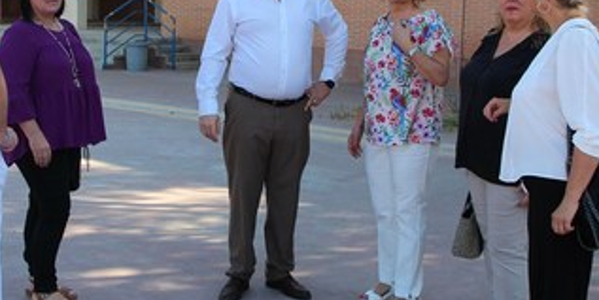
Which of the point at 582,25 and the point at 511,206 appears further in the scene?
the point at 511,206

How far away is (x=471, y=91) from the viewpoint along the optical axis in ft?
14.1

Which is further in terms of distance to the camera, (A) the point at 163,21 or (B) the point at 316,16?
(A) the point at 163,21

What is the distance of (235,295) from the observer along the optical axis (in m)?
5.01

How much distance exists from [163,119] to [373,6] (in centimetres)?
650

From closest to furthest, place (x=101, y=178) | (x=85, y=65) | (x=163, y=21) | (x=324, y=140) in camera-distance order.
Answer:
(x=85, y=65)
(x=101, y=178)
(x=324, y=140)
(x=163, y=21)

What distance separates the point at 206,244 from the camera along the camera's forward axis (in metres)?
6.11

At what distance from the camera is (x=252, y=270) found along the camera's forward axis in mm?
5114

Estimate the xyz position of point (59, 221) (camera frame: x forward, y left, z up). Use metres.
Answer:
(4.71, 1.16, -0.35)

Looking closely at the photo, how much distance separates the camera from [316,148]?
33.4ft

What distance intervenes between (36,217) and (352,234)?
236cm

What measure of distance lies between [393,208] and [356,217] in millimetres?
2157

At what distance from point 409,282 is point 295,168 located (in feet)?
2.67

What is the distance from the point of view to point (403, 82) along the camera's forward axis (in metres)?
4.72

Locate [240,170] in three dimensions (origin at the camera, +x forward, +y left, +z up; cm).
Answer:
(499, 30, -11)

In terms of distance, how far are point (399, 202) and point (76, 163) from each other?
1591mm

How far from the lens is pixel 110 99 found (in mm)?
14139

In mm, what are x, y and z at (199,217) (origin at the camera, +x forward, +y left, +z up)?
(6818, 699, -474)

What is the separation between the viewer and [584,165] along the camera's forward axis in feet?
10.4

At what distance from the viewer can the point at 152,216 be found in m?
6.81

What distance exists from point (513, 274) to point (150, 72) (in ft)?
50.5

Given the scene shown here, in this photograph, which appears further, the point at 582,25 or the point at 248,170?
the point at 248,170

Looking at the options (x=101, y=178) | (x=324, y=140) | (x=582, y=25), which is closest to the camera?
(x=582, y=25)
